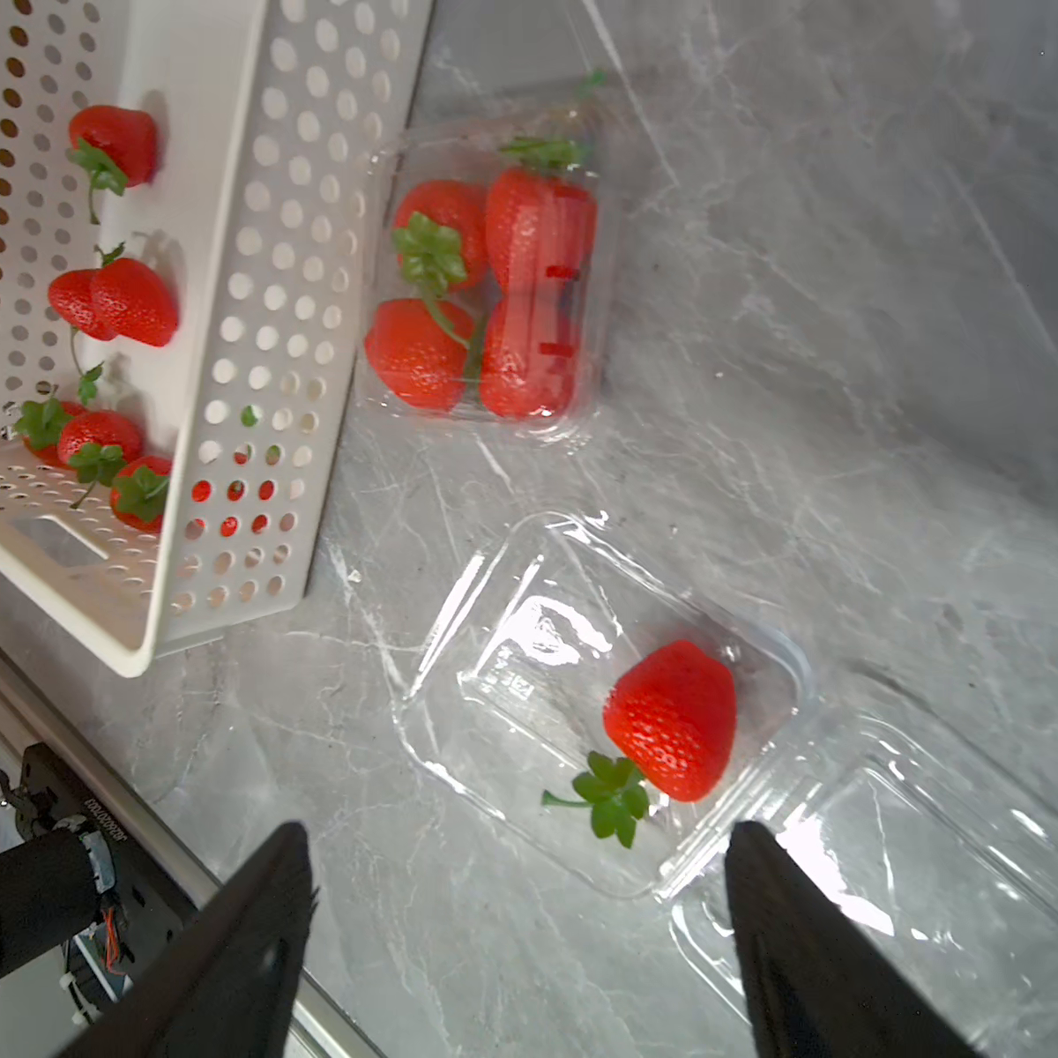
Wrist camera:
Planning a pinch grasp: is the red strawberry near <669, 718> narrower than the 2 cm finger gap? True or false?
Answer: False
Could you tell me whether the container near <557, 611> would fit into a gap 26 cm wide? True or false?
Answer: True
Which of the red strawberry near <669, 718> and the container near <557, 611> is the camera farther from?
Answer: The container
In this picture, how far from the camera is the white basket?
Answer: 20.5 cm
